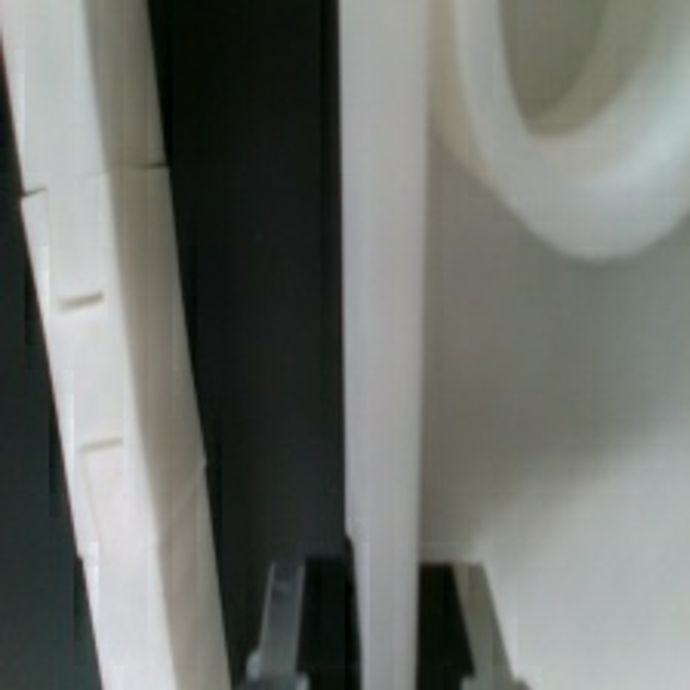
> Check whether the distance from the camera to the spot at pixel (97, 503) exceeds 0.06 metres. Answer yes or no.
Yes.
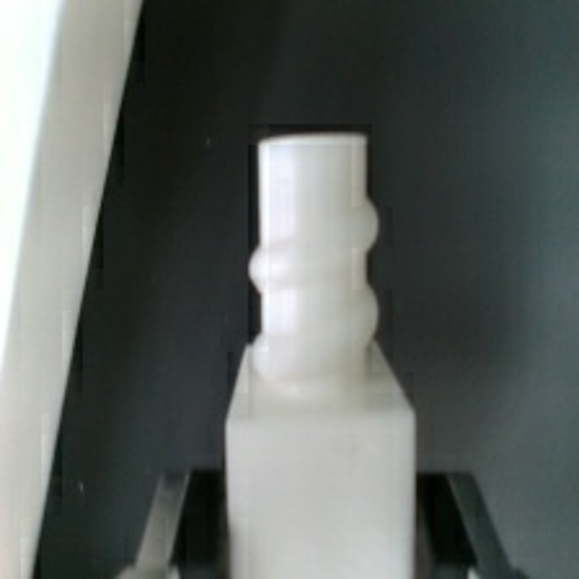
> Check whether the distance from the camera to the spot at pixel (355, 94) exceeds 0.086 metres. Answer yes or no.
Yes.
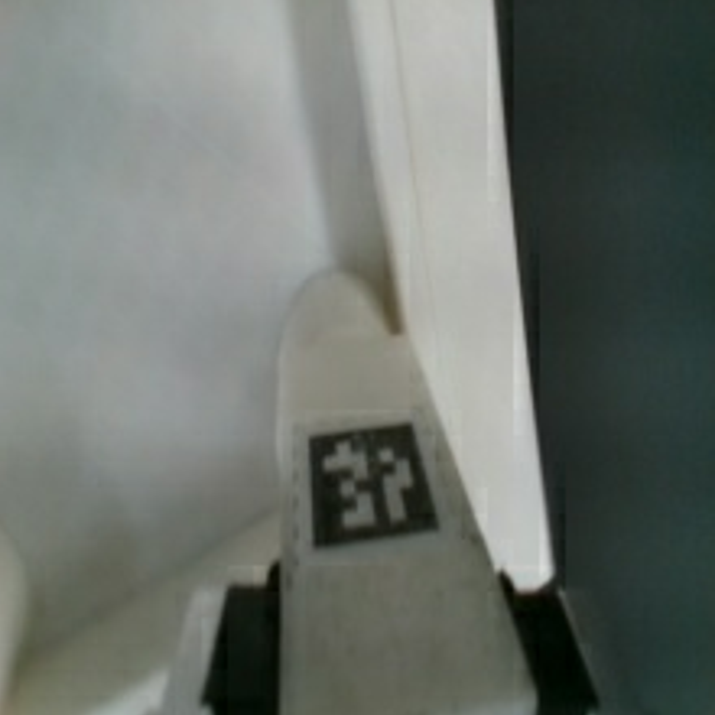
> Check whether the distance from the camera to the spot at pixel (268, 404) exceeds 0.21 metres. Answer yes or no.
No.
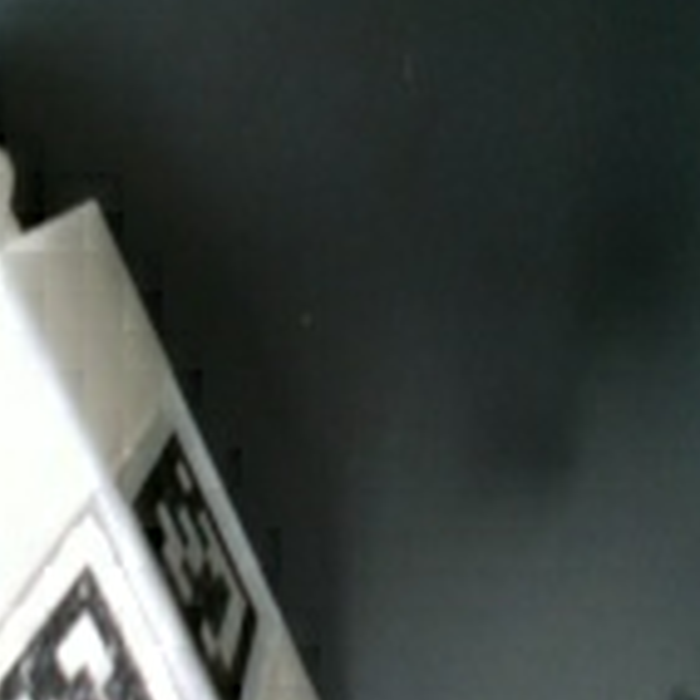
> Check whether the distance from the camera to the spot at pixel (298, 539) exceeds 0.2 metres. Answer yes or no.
No.
